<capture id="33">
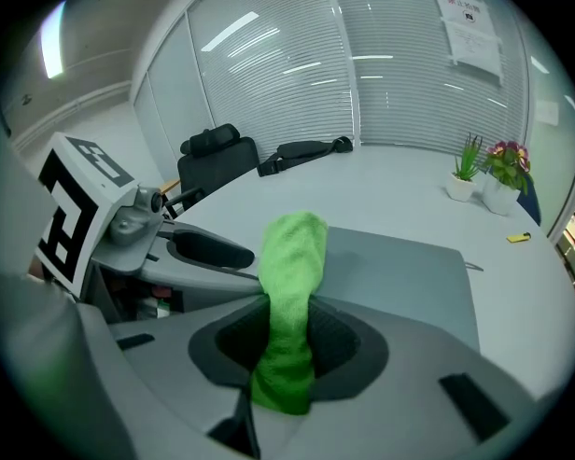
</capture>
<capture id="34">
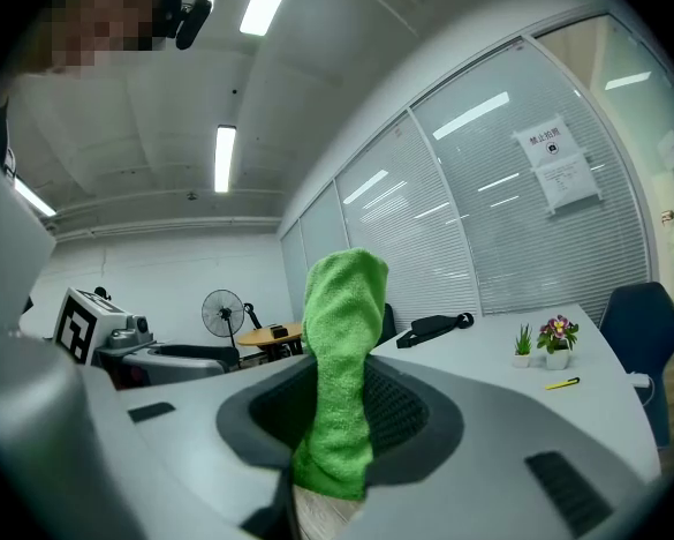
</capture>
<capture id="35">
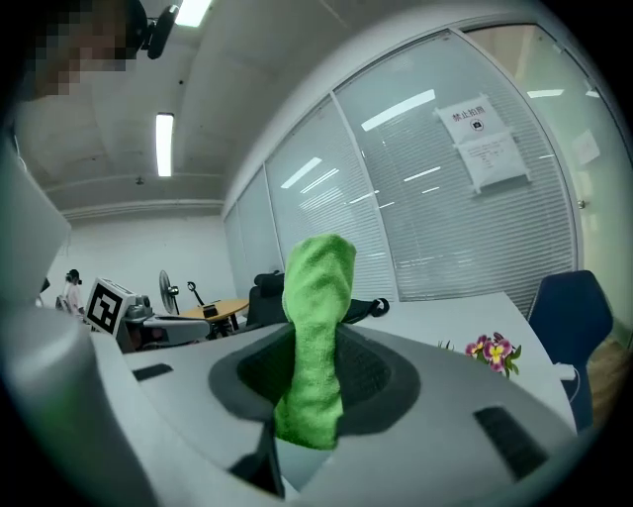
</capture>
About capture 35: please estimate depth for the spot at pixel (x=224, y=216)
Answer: 297.9 cm.
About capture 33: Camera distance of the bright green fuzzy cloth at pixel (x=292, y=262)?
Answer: 10.5 cm.
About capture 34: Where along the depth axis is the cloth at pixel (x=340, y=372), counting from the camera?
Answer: 8.8 cm.
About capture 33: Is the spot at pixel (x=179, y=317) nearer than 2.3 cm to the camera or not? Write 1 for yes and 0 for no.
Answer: 0
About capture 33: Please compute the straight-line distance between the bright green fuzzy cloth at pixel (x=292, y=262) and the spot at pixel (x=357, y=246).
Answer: 8.3 cm.
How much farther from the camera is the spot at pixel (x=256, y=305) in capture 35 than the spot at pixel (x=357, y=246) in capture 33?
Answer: 116.9 cm.
